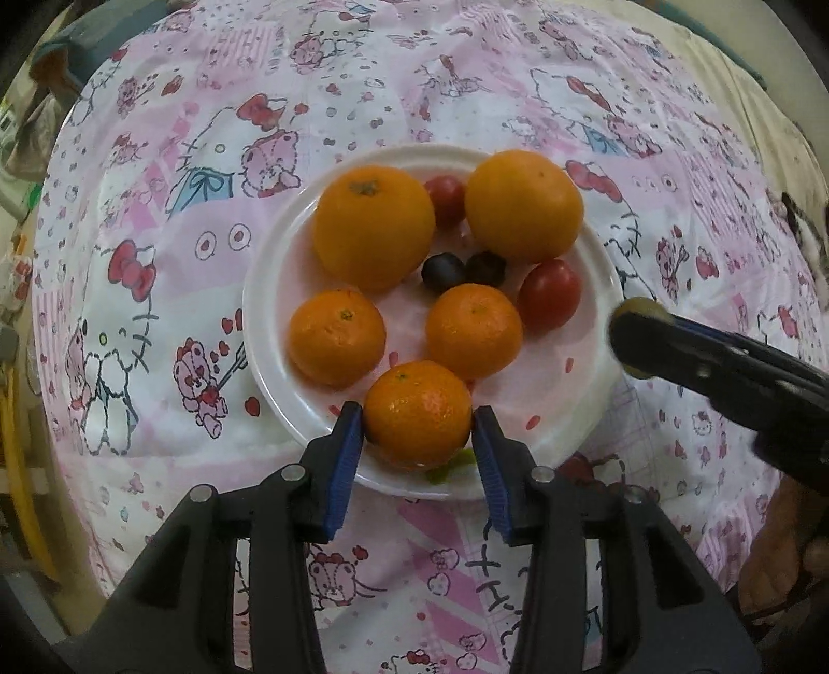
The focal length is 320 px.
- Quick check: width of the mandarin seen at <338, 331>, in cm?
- It's about 4.3 cm across.
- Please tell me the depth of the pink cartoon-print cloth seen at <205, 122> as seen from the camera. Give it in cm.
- I'd estimate 18.8 cm.
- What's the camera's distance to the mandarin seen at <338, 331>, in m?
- Approximately 0.125 m.
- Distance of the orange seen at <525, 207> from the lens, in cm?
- About 13.6 cm from the camera.
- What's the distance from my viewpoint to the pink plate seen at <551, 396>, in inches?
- 5.8 in from the camera.
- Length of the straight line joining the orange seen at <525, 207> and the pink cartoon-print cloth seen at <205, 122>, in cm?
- ~27.1 cm
